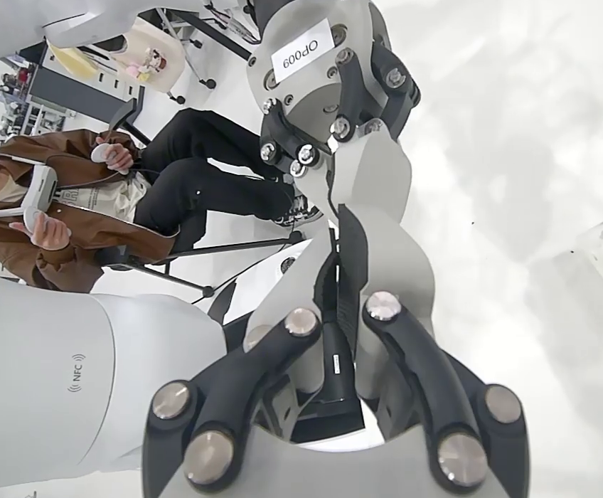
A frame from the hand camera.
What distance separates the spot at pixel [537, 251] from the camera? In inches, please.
9.3 in
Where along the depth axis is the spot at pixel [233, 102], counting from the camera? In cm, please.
175.7 cm
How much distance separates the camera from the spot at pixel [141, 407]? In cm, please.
44.1 cm
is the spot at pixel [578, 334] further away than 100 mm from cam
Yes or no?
yes
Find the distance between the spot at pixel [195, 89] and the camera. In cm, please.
210.3 cm
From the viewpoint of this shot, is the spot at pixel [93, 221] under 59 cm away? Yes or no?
no
